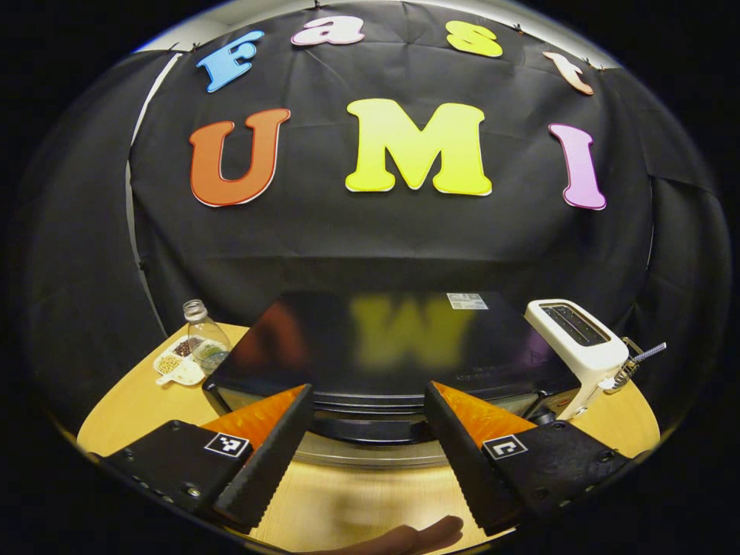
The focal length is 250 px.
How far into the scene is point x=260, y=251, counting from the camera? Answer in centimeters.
55.6 centimeters

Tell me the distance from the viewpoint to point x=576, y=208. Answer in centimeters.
44.3 centimeters

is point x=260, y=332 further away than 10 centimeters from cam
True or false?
true

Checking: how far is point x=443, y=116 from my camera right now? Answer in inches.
17.8 inches

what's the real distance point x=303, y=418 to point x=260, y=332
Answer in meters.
0.128 meters

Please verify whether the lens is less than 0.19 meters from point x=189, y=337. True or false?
false

